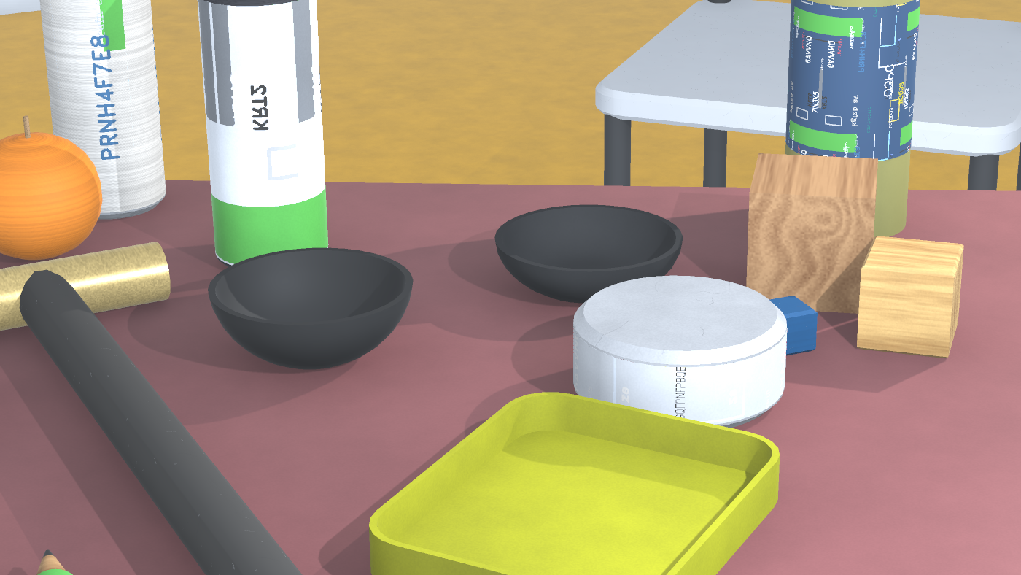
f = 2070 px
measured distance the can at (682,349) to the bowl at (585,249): 7 inches
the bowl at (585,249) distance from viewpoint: 38 inches
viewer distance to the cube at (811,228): 35 inches
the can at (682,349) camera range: 31 inches
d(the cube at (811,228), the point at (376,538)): 11 inches
